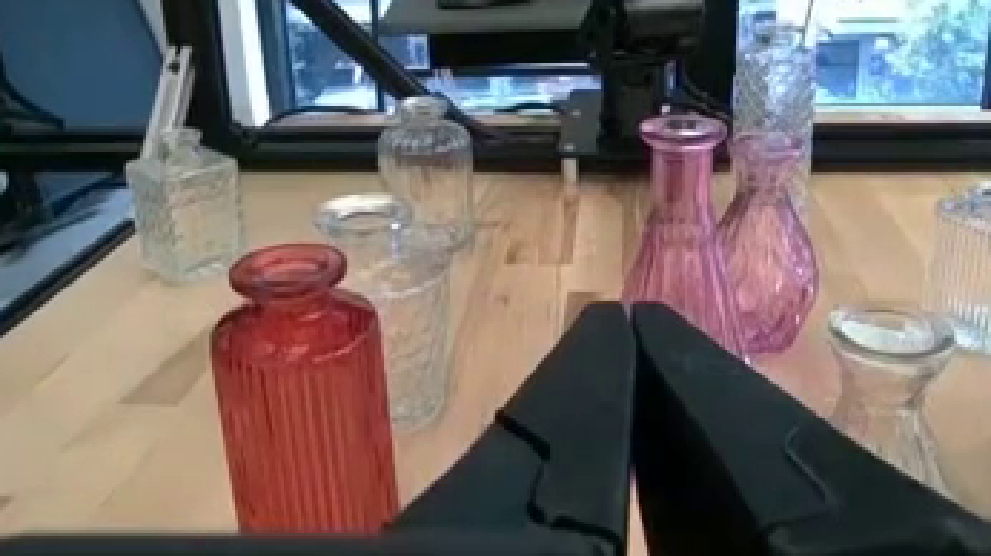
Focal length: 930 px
fingertips nearer the red vase at <293, 348> or the ribbed pink vase at <677, 273>:
The red vase.
